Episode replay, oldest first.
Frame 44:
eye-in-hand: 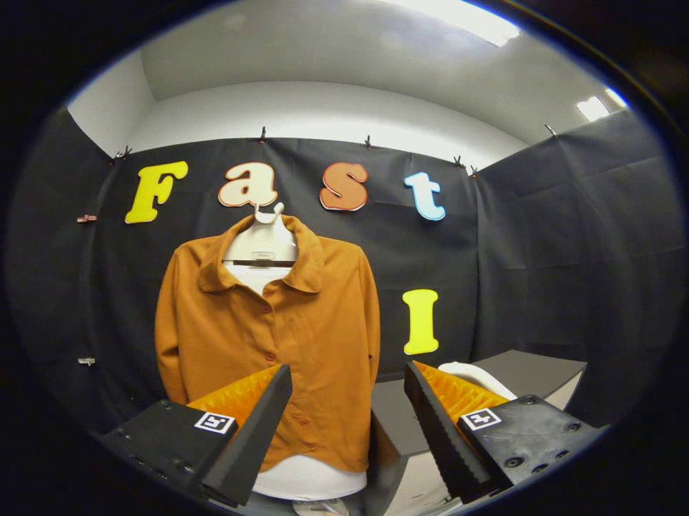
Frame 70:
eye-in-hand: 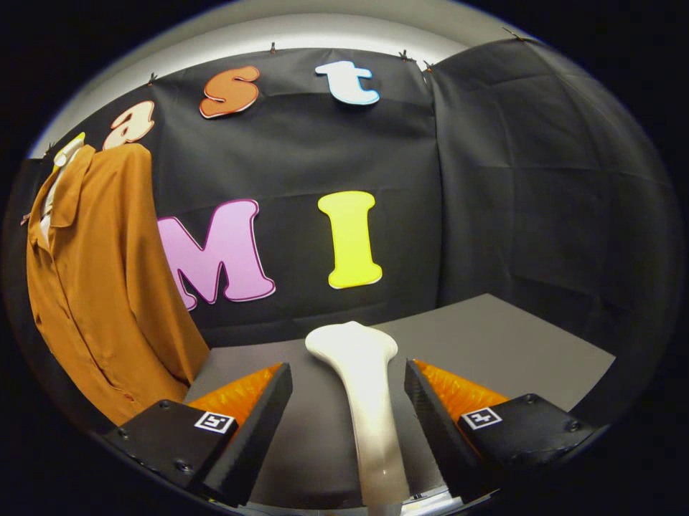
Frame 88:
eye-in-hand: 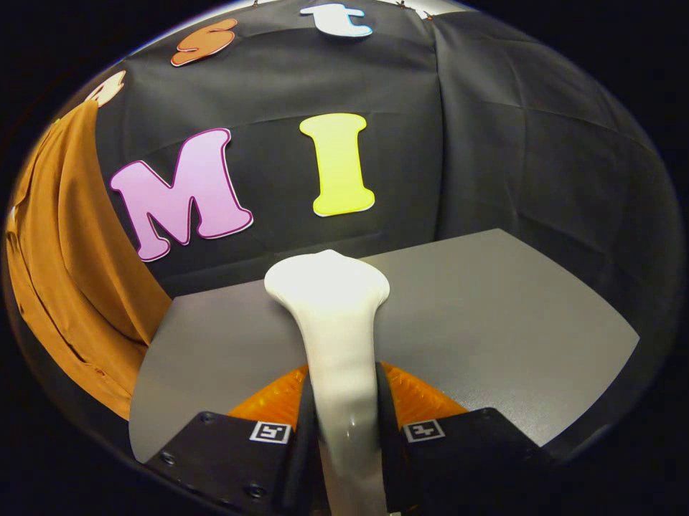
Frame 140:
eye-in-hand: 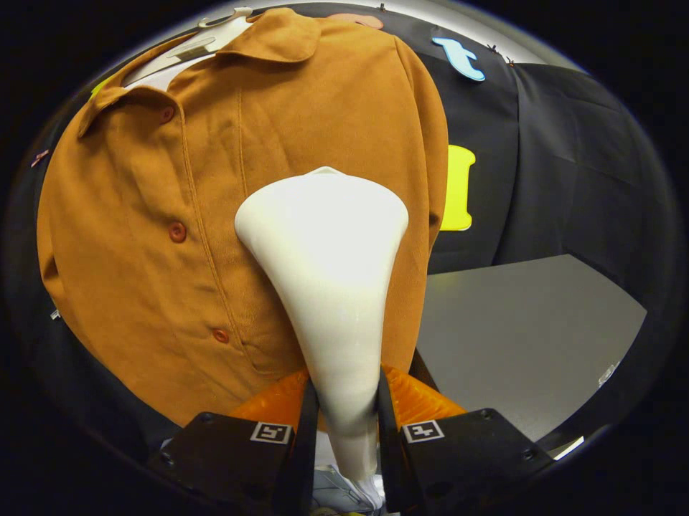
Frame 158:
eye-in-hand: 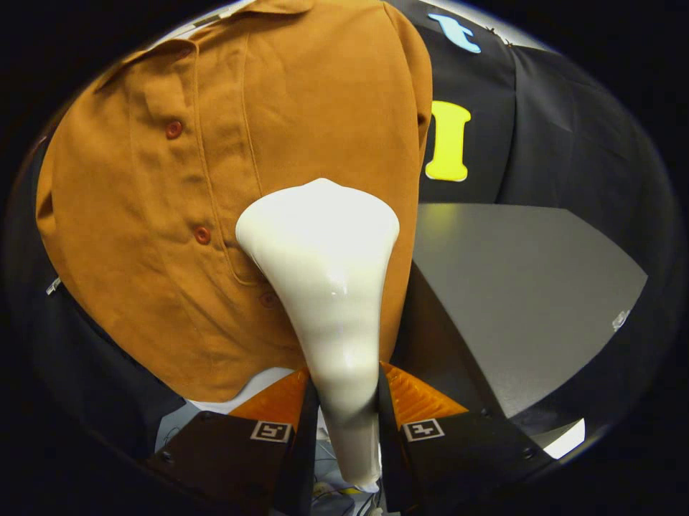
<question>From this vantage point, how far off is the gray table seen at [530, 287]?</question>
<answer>~180 mm</answer>
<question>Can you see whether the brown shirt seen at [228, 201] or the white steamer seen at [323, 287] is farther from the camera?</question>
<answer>the brown shirt</answer>
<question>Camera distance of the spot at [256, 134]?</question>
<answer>~132 mm</answer>
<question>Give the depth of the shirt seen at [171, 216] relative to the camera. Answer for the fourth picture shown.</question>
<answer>~120 mm</answer>
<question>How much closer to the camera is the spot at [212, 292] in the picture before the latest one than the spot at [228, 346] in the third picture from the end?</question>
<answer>48 mm</answer>
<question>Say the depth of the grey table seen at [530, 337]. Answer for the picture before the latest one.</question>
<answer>~204 mm</answer>
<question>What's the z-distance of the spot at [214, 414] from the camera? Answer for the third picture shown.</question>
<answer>~62 mm</answer>
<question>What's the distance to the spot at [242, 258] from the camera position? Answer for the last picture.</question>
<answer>~172 mm</answer>
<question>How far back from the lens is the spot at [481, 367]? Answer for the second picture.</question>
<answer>~229 mm</answer>
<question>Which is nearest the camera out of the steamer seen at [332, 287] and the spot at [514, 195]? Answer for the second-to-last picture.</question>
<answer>the steamer seen at [332, 287]</answer>
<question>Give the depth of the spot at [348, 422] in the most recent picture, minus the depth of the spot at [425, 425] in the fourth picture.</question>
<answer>41 mm</answer>
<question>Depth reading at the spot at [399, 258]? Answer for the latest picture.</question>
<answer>~205 mm</answer>
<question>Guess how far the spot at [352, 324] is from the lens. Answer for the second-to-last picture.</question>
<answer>~111 mm</answer>
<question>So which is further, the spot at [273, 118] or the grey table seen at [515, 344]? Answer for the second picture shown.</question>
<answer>the spot at [273, 118]</answer>
